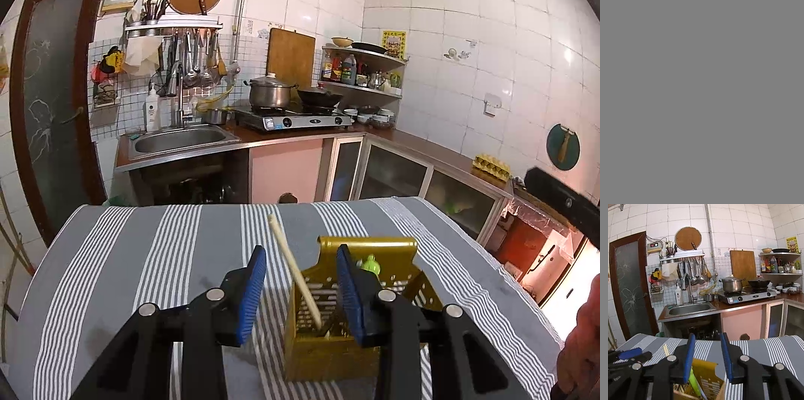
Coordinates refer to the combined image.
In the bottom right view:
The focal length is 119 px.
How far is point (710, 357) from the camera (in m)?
0.475
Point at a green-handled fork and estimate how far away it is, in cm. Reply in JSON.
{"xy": [695, 383], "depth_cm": 22.5}
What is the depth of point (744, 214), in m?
1.516
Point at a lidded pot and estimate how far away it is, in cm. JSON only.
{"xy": [730, 285], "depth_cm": 132.0}
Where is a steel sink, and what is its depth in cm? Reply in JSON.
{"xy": [690, 308], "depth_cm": 132.1}
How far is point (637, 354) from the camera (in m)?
0.209
